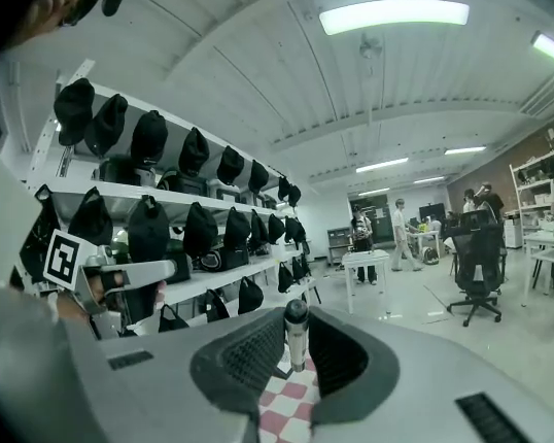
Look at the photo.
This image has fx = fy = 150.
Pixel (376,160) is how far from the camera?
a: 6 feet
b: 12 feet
b
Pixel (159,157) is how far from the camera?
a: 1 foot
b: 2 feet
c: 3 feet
b
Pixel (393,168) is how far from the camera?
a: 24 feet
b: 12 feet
b
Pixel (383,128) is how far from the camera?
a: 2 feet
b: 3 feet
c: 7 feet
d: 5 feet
c
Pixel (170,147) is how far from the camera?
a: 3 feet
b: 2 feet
a
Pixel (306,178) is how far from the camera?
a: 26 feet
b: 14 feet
b
